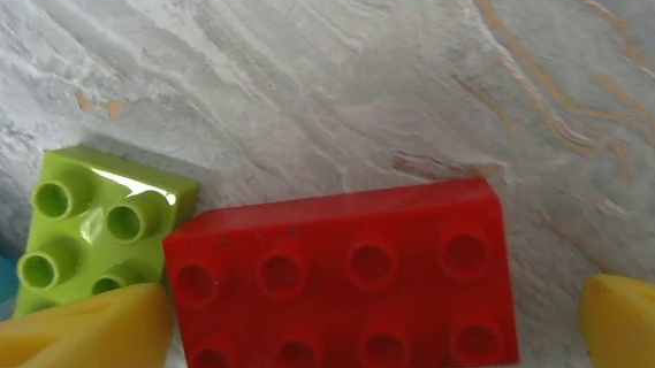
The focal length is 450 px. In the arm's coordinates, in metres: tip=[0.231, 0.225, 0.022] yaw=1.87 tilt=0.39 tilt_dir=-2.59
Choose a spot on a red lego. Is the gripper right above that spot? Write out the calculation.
Red lego: at (382, 282)
Where the gripper would land: (375, 300)
Gap right in the picture ~ 0.003 m
Gap up in the picture ~ 0.010 m
Picture right, in the arm's axes = (cos(yaw), sin(yaw)) = (cos(1.87), sin(1.87)) = (-0.295, 0.956)
Picture up, in the arm's axes = (-sin(yaw), cos(yaw)) = (-0.956, -0.295)
Move = gap right * picture right + gap up * picture up = 0.003 * (-0.295, 0.956) + 0.010 * (-0.956, -0.295) = (-0.010, 0.000) m
New position = tip + move = (0.231, 0.225) + (-0.010, 0.000) = (0.221, 0.225) m
Length of the move = sqrt((-0.010)**2 + 0.000**2) = 0.010 m
Lined up (within 0.02 m)? 0.010 < 0.02, so yes
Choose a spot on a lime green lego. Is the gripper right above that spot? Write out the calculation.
Lime green lego: at (106, 209)
Where the gripper would land: (375, 300)
Gap right in the picture ~ -0.058 m
Gap up in the picture ~ 0.020 m
Picture right, in the arm's axes = (cos(yaw), sin(yaw)) = (cos(1.87), sin(1.87)) = (-0.295, 0.956)
Picture up, in the arm's axes = (-sin(yaw), cos(yaw)) = (-0.956, -0.295)
Move = gap right * picture right + gap up * picture up = -0.058 * (-0.295, 0.956) + 0.020 * (-0.956, -0.295) = (-0.002, -0.061) m
New position = tip + move = (0.231, 0.225) + (-0.002, -0.061) = (0.229, 0.164) m
Length of the move = sqrt((-0.002)**2 + (-0.061)**2) = 0.061 m
Lined up (within 0.02 m)? 0.061 >= 0.02, so no
